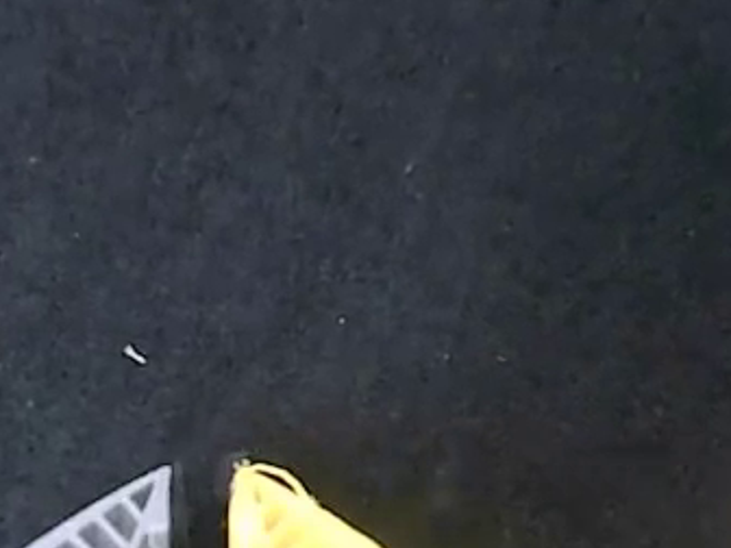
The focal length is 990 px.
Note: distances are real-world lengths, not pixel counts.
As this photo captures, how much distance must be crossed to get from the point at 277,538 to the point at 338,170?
5.3 cm

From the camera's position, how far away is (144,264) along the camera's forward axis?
13.4cm

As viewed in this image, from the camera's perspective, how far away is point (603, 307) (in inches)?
5.73

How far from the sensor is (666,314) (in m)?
0.147

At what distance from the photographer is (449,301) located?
0.141 meters

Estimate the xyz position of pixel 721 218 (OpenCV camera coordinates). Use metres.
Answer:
(0.050, -0.008, 0.150)

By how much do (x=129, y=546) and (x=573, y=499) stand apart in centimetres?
6.5

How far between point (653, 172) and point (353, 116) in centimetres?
4.4

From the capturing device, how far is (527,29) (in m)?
0.148

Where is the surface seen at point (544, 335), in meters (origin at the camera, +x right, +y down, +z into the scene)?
(0.025, 0.009, 0.143)

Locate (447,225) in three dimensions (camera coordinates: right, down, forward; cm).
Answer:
(1.1, -0.7, 14.3)

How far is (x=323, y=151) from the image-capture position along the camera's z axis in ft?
0.461

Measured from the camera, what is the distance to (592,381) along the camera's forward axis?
0.144 meters

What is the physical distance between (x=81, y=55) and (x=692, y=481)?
10.4cm

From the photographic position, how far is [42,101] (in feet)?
0.439

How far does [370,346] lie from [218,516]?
0.032 metres

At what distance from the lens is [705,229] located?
150 mm

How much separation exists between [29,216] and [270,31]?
4.2 cm
